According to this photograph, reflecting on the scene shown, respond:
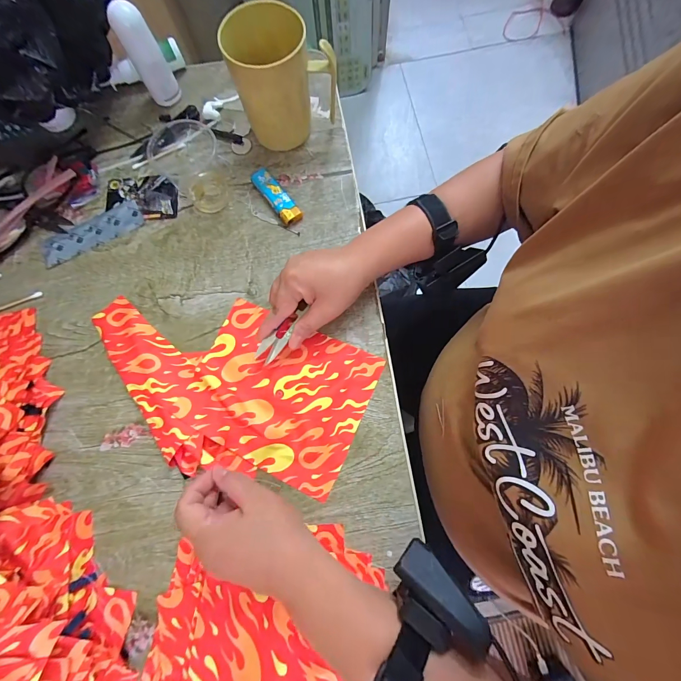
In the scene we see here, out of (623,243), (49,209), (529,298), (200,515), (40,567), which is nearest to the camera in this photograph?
(623,243)

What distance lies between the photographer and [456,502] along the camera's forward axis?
31.3 cm

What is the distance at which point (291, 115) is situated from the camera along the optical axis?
369mm

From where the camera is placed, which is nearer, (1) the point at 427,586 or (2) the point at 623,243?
(2) the point at 623,243

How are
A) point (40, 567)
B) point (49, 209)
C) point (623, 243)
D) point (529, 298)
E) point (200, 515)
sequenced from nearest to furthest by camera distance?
point (623, 243) → point (529, 298) → point (200, 515) → point (40, 567) → point (49, 209)

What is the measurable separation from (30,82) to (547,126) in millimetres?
470

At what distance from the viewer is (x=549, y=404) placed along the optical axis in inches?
8.17

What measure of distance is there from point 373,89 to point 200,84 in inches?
44.87

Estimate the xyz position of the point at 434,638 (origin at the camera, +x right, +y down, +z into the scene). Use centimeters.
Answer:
(6.2, 19.6, 21.5)

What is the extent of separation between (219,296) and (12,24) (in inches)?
11.06

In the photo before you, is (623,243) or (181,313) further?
(181,313)

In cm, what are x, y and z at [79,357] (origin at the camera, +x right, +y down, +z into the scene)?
(-28.5, 1.8, 35.8)

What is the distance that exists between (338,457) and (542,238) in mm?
260

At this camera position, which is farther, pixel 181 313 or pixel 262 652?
pixel 181 313

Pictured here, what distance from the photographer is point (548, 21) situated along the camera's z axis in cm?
137.1

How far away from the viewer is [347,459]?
329 mm

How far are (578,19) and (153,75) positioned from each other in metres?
1.801

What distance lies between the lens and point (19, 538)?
302 mm

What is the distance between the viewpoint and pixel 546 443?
210mm

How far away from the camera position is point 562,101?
4.481 feet

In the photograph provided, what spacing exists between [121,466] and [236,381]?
0.141 meters

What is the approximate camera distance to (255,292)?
368 mm

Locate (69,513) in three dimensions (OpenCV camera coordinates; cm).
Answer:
(-26.6, 17.0, 32.1)
